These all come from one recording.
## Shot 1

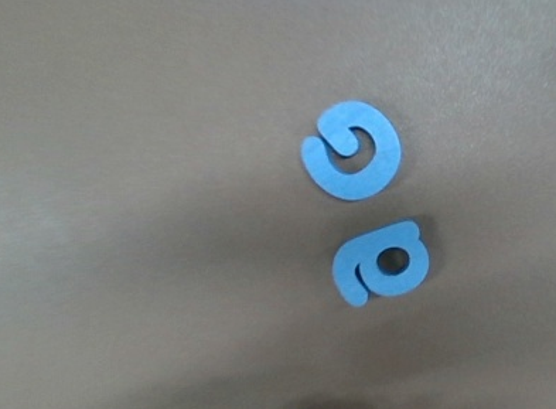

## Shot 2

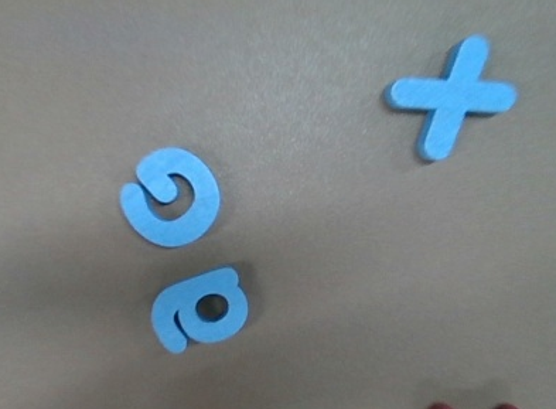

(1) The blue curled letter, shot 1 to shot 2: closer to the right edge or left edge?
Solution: Left edge
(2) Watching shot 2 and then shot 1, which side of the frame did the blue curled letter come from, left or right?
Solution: Left
